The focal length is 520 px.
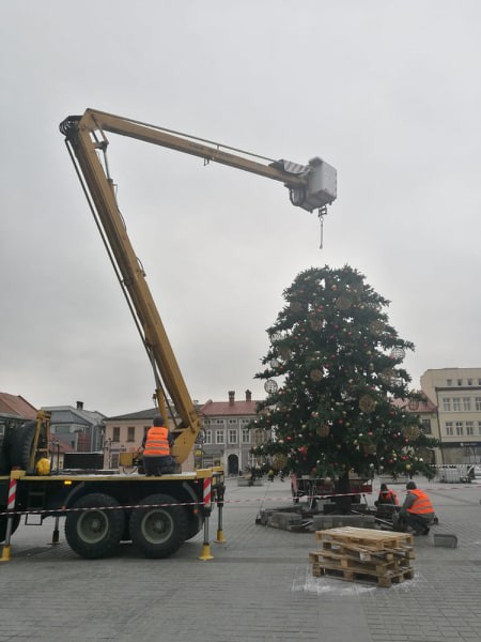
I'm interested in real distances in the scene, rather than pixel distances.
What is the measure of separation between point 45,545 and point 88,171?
8.61 meters

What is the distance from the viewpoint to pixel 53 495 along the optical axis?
10.4 metres

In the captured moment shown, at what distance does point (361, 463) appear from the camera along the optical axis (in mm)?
13383

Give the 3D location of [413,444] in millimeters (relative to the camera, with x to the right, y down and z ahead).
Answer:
(4489, 3210, 13398)

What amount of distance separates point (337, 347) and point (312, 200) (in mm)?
4078

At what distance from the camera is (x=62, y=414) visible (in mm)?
68312

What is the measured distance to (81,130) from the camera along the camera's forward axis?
11320 millimetres

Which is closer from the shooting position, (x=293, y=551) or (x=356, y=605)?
(x=356, y=605)

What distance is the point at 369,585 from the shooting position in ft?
24.7

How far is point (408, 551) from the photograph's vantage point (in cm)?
816

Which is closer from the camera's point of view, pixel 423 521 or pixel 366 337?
pixel 423 521

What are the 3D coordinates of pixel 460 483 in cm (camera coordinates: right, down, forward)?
(1528, 1127, 3584)

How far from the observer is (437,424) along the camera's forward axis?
5969cm

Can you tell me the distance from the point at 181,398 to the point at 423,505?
6049 mm

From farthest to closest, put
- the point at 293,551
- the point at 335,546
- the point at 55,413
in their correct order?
the point at 55,413, the point at 293,551, the point at 335,546

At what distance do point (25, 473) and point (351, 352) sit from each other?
8.56m

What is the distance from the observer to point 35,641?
5453 mm

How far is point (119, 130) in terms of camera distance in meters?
12.0

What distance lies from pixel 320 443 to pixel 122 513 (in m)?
5.60

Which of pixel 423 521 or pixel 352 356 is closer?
pixel 423 521

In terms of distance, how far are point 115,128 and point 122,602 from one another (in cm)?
979

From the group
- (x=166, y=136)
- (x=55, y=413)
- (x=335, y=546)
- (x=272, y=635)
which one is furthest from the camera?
(x=55, y=413)

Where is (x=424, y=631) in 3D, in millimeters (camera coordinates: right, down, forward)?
(1996, 3362, 5578)
